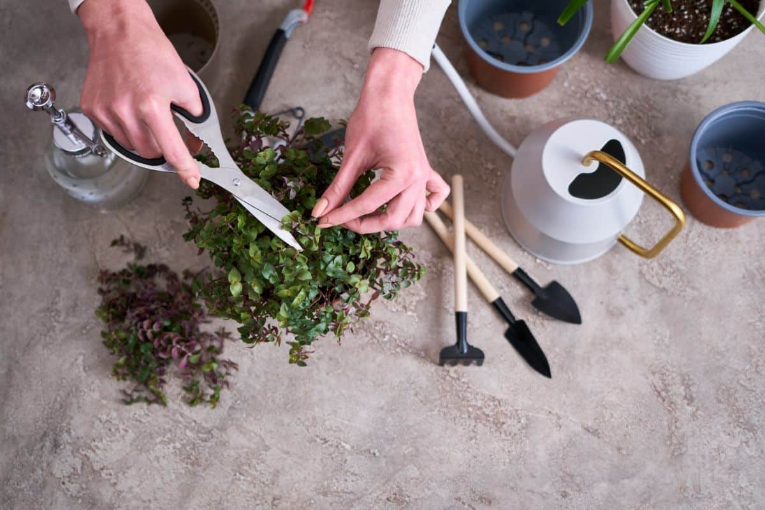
Input: Quick check: the white watering can at pixel (570, 186) wider than 22 centimetres? Write 1 for yes and 0 for no.
Output: 0
Input: distance camera the spray bottle at pixel (84, 156)
Measure in centimetres. Digits only.
Output: 95.3
Input: What distance separates the scissors at pixel (220, 173) from the camera (centimetres)? Digits only.
Output: 75.1
Input: What's the physical length of the white watering can at pixel (570, 186) (centimetres)? Digits only.
Output: 30.3
